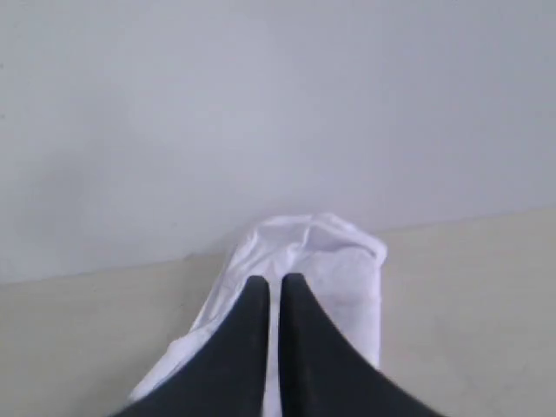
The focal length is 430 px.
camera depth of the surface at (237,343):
8.0 cm.
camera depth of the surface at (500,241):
60.8 cm.
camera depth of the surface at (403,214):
66.5 cm.
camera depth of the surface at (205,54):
54.8 cm.
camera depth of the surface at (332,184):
64.1 cm.
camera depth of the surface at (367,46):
53.2 cm.
